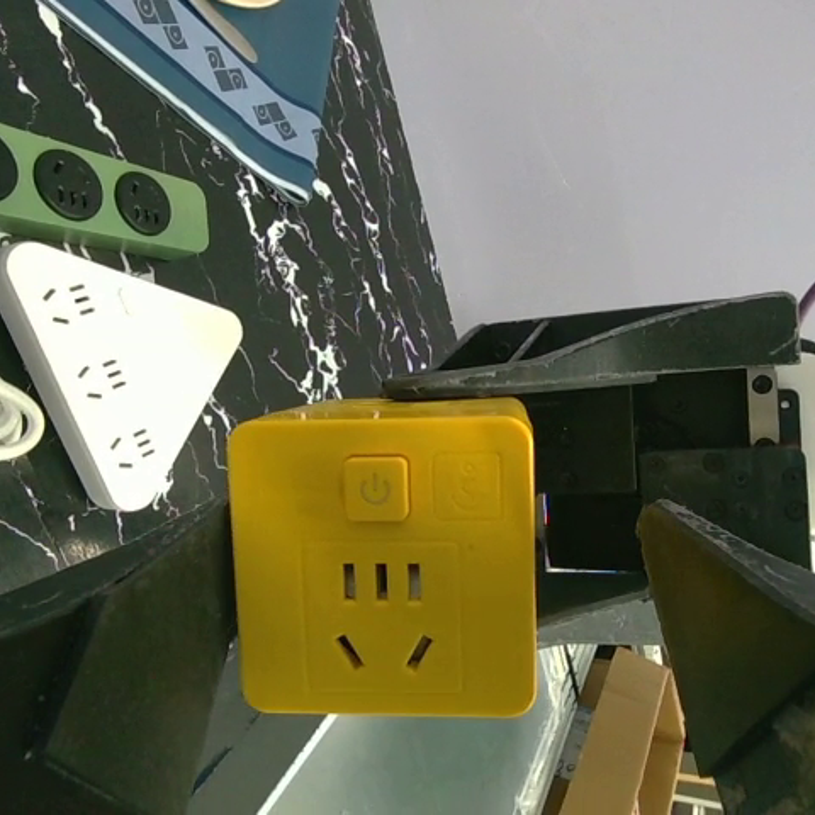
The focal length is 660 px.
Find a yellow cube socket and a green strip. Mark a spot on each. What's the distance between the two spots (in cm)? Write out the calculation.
Yellow cube socket: pixel (384, 513), depth ≈ 12.3 cm
Green strip: pixel (22, 213), depth ≈ 32.5 cm
Offset in the image plane ≈ 23.4 cm
Depth offset = 32.5 − 12.3 = 20.2 cm
Straight-line distance = √(offset in the image plane² + depth offset²) = √(23.4² + 20.2²) = 30.9 cm
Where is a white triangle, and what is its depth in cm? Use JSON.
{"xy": [124, 355], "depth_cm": 36.1}
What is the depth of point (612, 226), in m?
0.72
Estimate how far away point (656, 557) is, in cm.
13.4
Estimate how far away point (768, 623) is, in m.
0.09
